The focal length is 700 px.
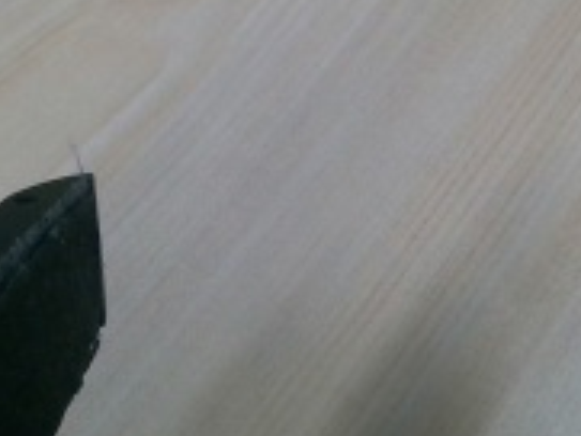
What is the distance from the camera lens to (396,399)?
0.448 feet

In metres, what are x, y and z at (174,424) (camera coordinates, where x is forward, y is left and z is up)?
(0.136, 0.022, -0.039)

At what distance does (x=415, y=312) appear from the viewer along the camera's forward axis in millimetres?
142

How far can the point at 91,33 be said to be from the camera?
17.0 centimetres

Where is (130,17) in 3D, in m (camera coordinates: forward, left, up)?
(0.172, 0.040, 0.050)

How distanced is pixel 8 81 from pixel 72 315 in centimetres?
9.8

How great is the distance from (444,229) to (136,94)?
77 mm

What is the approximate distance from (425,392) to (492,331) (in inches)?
0.73

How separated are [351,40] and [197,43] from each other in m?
0.038

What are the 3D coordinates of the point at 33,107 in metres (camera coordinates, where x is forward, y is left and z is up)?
(0.162, 0.060, 0.026)

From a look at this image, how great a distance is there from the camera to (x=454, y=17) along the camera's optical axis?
16.9cm

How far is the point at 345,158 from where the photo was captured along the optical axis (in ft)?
0.510

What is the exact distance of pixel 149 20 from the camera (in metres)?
0.171

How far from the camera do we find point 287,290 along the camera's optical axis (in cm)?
14.5

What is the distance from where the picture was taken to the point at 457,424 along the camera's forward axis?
134mm

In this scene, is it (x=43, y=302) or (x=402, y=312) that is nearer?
(x=43, y=302)

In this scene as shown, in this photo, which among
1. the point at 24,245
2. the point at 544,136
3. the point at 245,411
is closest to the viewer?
the point at 24,245

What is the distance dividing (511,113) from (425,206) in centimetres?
3.2

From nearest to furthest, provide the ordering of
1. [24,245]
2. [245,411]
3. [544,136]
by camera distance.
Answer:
[24,245] → [245,411] → [544,136]

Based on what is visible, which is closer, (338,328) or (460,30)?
(338,328)

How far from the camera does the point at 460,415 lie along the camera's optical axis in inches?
5.31

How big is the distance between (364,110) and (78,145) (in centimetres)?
6.6

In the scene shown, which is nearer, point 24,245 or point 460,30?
point 24,245
